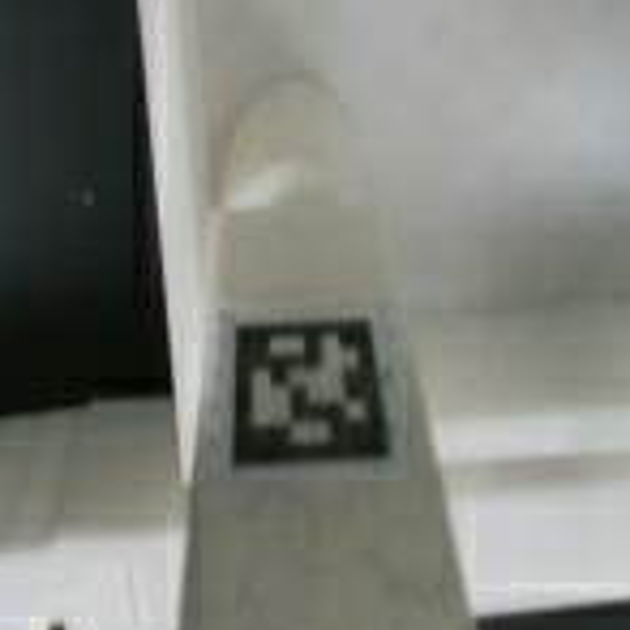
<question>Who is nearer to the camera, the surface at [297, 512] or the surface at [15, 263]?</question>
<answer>surface at [297, 512]</answer>
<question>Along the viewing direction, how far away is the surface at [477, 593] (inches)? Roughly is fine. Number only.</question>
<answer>6</answer>
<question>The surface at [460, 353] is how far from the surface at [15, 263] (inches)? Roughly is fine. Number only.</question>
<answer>4</answer>
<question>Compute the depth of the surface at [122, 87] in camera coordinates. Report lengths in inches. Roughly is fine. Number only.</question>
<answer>6</answer>
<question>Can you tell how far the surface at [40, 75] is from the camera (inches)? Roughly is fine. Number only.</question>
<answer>6</answer>
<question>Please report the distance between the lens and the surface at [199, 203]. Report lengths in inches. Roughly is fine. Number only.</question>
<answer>5</answer>
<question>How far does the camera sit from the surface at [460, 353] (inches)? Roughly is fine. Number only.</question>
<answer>6</answer>
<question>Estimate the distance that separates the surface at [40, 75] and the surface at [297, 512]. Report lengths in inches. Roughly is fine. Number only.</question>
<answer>4</answer>
